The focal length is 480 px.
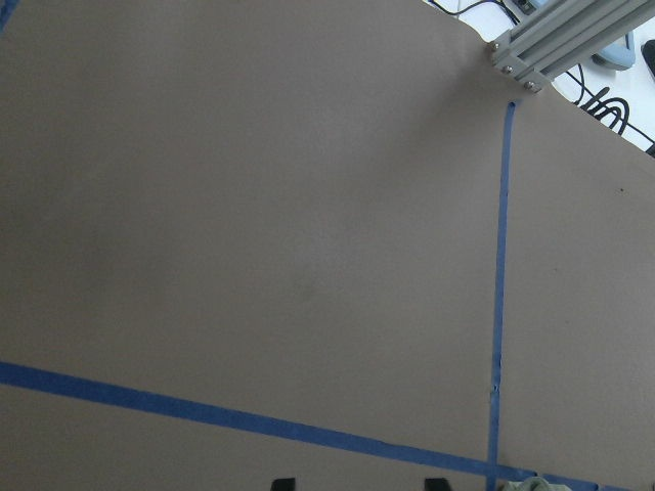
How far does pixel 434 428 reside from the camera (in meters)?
0.337

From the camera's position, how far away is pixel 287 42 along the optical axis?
364mm

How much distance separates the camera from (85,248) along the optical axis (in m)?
0.259

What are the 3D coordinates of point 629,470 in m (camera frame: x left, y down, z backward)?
(-0.272, 0.200, -0.426)

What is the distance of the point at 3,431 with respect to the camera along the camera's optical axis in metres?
0.221

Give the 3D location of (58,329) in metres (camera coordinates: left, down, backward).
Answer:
(0.138, 0.042, -0.243)

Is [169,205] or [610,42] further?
[610,42]

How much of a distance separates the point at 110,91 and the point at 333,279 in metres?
0.184

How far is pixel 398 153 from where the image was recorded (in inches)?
15.39

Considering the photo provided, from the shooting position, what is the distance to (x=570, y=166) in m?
0.509

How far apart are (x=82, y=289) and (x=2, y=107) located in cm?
10.9

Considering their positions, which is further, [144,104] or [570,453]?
[570,453]

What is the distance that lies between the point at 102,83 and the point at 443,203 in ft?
0.875

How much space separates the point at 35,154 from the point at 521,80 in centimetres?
44.1

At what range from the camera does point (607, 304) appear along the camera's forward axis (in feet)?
1.570

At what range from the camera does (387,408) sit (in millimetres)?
323

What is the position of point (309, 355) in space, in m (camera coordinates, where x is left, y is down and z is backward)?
(0.012, 0.069, -0.306)

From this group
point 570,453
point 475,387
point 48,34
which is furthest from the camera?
point 570,453

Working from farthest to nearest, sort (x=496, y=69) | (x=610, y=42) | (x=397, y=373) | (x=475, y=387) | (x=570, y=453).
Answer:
(x=496, y=69) → (x=610, y=42) → (x=570, y=453) → (x=475, y=387) → (x=397, y=373)

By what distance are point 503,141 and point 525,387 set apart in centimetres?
22.9

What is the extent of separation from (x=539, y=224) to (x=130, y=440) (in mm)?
391

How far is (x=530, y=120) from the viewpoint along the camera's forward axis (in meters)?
0.493

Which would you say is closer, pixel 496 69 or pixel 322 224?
pixel 322 224
